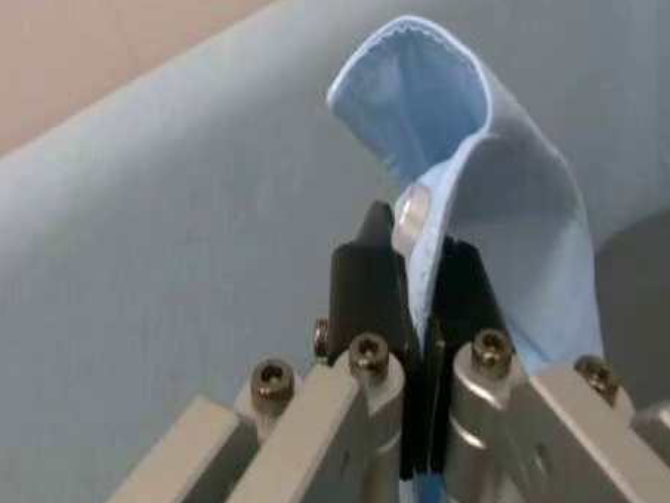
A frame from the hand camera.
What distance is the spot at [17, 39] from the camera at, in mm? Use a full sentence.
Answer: The camera sees the spot at [17, 39] at a depth of 453 mm.
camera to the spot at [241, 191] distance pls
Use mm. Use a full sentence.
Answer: In camera coordinates, the spot at [241, 191] has a depth of 413 mm.
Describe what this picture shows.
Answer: A two-fingered gripper pinches a piece of light blue fabric with a pale button on it, above a plain grey surface.
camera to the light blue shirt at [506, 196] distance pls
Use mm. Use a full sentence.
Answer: From the lens, the light blue shirt at [506, 196] is about 140 mm away.
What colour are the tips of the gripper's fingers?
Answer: The gripper's fingertips are black.
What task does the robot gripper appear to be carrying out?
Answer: Handling a garment
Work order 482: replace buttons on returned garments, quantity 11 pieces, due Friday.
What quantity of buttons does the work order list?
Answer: 11 pieces
